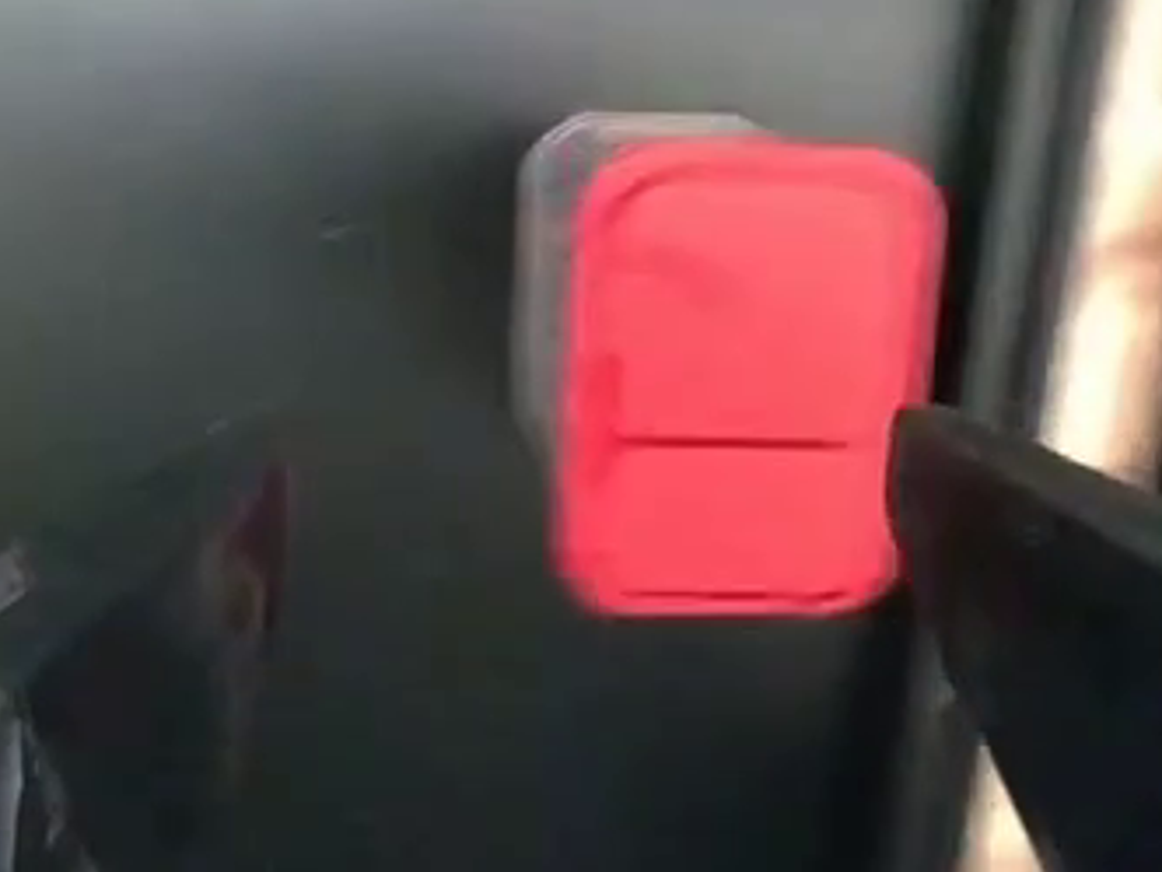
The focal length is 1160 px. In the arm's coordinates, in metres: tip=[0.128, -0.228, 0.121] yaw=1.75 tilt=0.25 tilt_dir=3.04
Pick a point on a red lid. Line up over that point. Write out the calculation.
Red lid: pixel (684, 411)
Spot straight below the gripper: (508, 284)
Offset right in the picture: about 0.015 m
Offset up in the picture: about -0.005 m
Picture right, in the arm's axes = (cos(yaw), sin(yaw)) = (cos(1.75), sin(1.75)) = (-0.178, 0.984)
Picture up, in the arm's axes = (-sin(yaw), cos(yaw)) = (-0.984, -0.178)
Move = offset right * picture right + offset up * picture up = 0.015 * (-0.178, 0.984) + (-0.005) * (-0.984, -0.178) = (0.002, 0.016) m
Target = tip + move = (0.128, -0.228) + (0.002, 0.016) = (0.130, -0.212) m
Distance to move = sqrt(0.002^2 + 0.016^2) = 0.016 m
Already lined up (within 0.02 m)? 0.016 < 0.02, so yes
